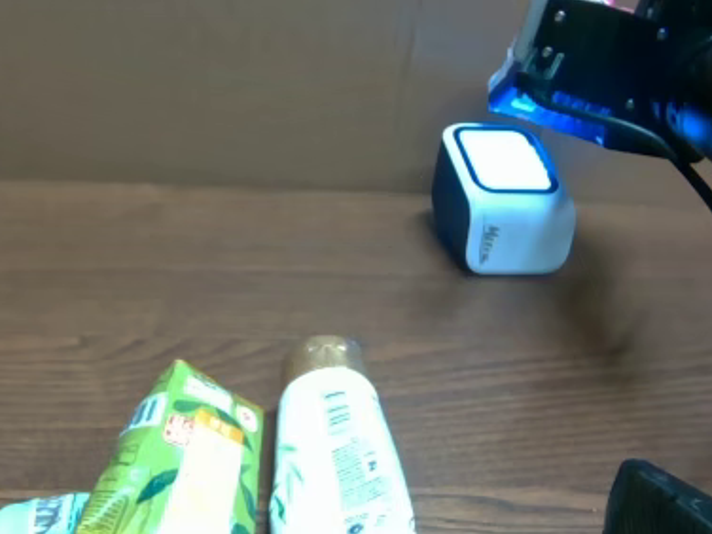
(1) Compute the depth of the green packet at (x=177, y=493) in camera coordinates.
Solution: around 233 mm
(2) Checking: how far is the barcode scanner at (x=504, y=199) from my camera right now?
Solution: around 499 mm
(3) Can you tell how far the white tube at (x=332, y=485) is from the camera?
Solution: around 257 mm
(4) I want to know how far pixel (x=182, y=95) is from the camera.
Solution: around 573 mm
(5) What's the distance from my viewpoint to pixel (x=478, y=112)?
Solution: around 624 mm
(6) how much further back is pixel (x=682, y=207) compared to pixel (x=610, y=275)
Solution: around 159 mm
